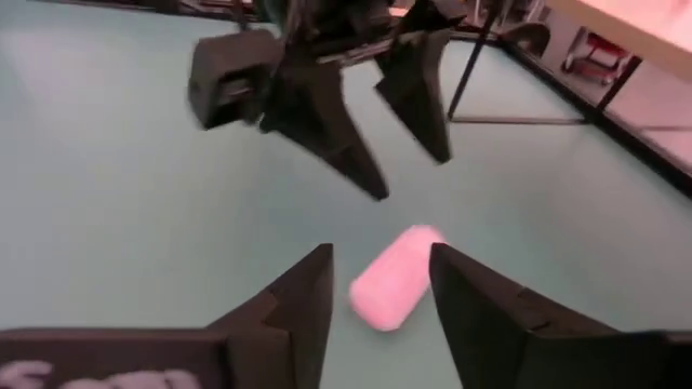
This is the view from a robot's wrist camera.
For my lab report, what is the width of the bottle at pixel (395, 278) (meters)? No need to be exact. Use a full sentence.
From the image, the width of the bottle at pixel (395, 278) is estimated at 0.03 m.
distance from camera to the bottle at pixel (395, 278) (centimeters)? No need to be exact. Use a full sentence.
From the lens, the bottle at pixel (395, 278) is about 19 cm away.
